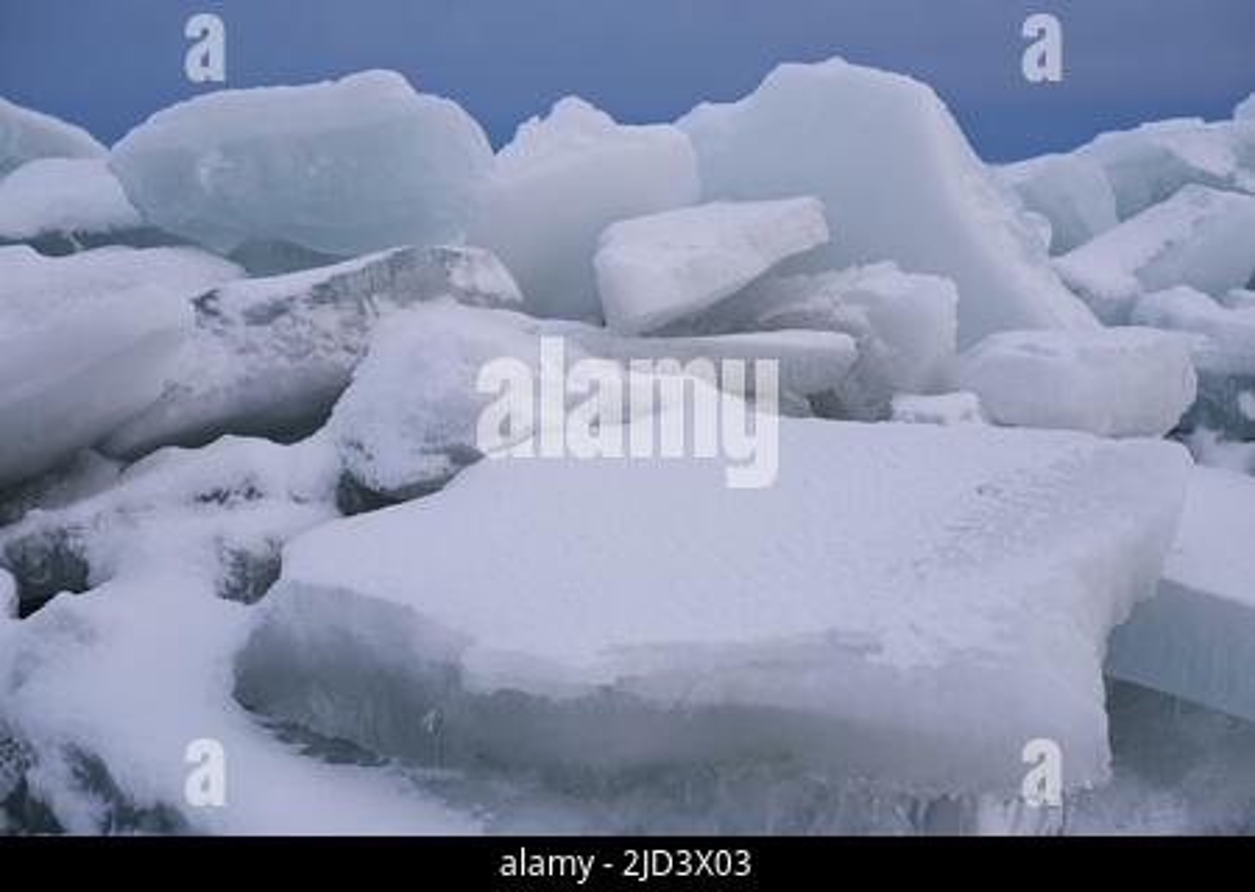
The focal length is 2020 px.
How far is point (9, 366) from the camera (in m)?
3.42
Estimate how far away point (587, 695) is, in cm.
283.6
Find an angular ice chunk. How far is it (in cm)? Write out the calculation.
Location: (748, 631)
Edge pixels: (246, 648), (1158, 572)
Span in pixels = √((1158 − 246)² + (648 − 572)²) = 915 px
Real span ≈ 135.0 cm
Depth = focal length × real span / span in pixels = 2020 × 135.0 / 915 = 298.0 cm
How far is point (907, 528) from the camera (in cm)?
311.7
